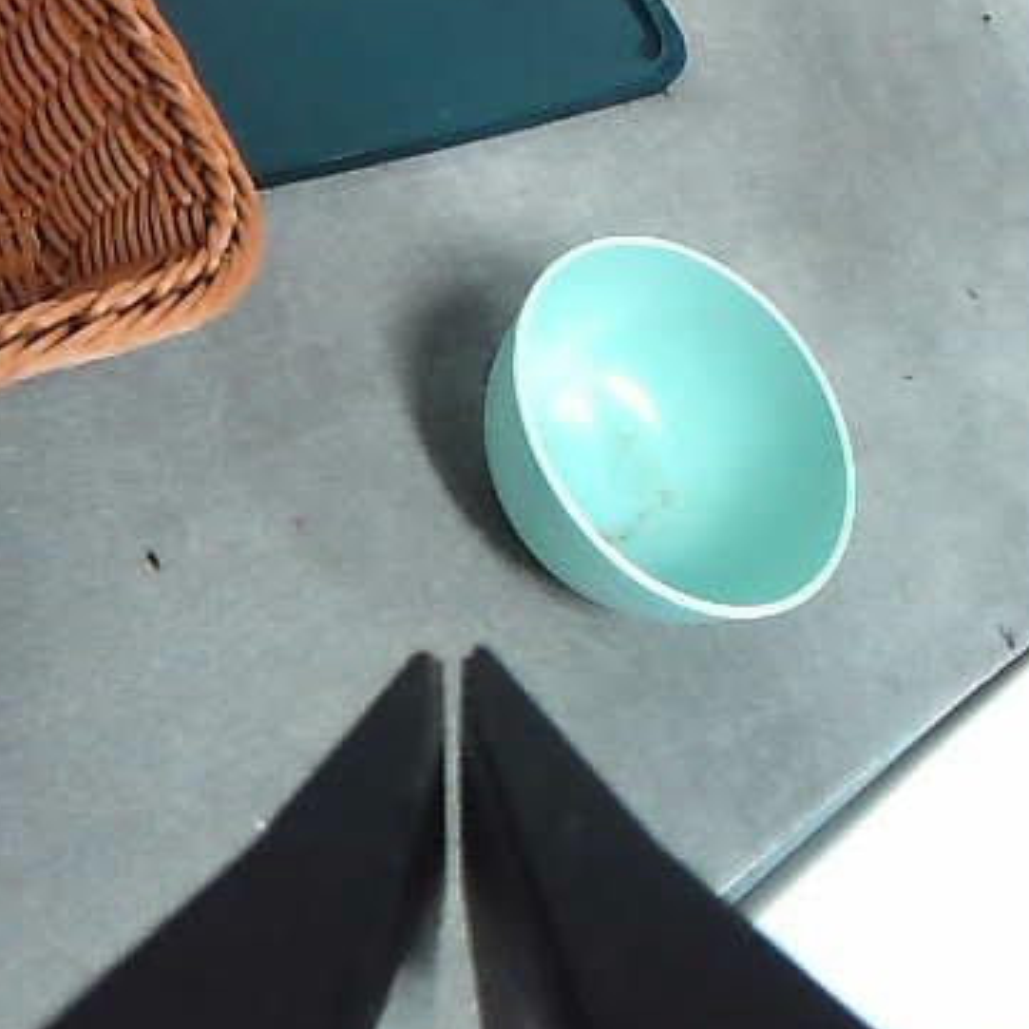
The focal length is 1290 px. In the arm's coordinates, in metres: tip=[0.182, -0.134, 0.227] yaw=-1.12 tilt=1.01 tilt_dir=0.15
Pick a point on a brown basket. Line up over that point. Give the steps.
Brown basket: at (86, 226)
Where the gripper would land: (53, 1002)
Gap right in the picture ~ -0.029 m (measured parallel to the ground, though from here the point appears right of the landing spot)
Gap up in the picture ~ 0.179 m
Picture right, in the arm's axes = (cos(yaw), sin(yaw)) = (cos(-1.12), sin(-1.12)) = (0.436, -0.900)
Picture up, in the arm's axes = (-sin(yaw), cos(yaw)) = (0.900, 0.436)
Move = gap right * picture right + gap up * picture up = -0.029 * (0.436, -0.900) + 0.179 * (0.900, 0.436) = (0.148, 0.104) m
Target = tip + move = (0.182, -0.134) + (0.148, 0.104) = (0.330, -0.030) m
Distance to move = sqrt(0.148**2 + 0.104**2) = 0.181 m
Lined up to begin with (within 0.02 m)? 0.181 >= 0.02, so no
